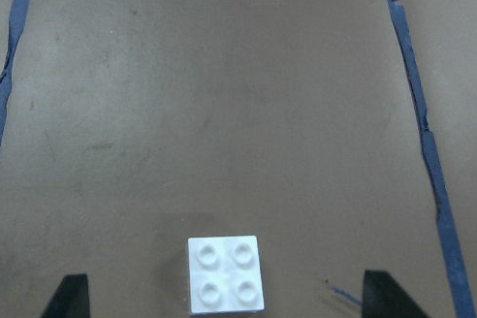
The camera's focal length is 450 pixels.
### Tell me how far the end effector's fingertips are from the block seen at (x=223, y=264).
4.2 cm

